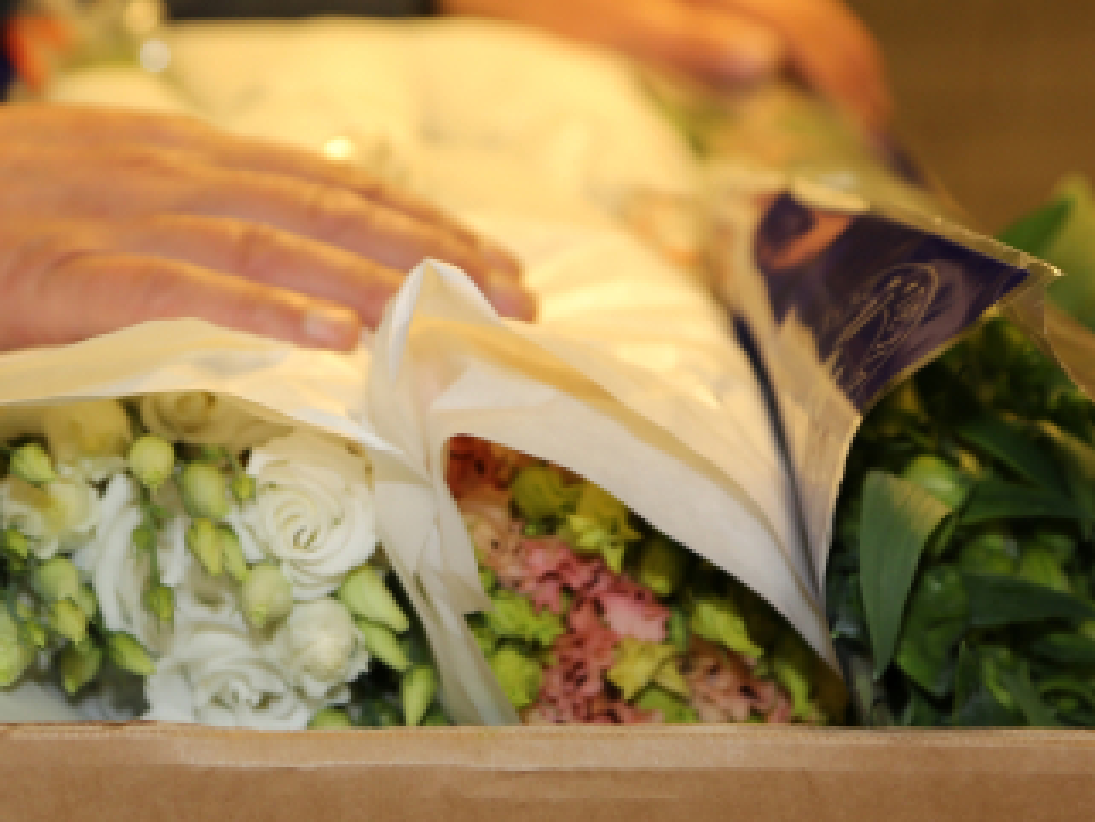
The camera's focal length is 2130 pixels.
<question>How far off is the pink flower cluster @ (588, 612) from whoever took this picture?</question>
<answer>approximately 49.4 centimetres</answer>
